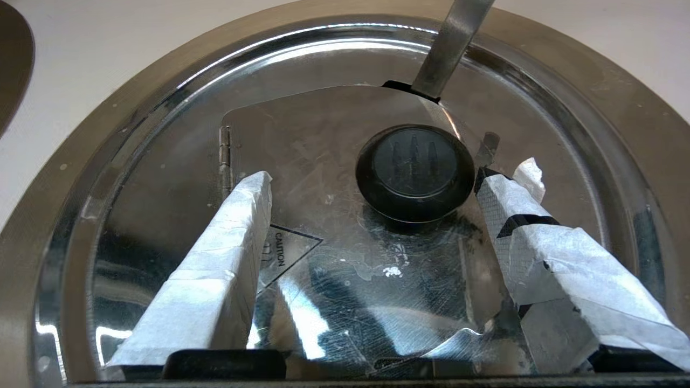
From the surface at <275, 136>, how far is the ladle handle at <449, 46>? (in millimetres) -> Roughly 82mm.
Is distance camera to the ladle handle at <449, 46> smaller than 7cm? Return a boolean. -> false
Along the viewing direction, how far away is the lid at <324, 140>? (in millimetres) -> Roughly 148mm from the viewpoint.
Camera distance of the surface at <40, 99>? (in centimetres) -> It's 19.1cm away.
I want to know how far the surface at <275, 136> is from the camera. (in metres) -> Roughly 0.154m from the viewpoint.
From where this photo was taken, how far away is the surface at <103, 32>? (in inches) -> Its depth is about 8.4in.
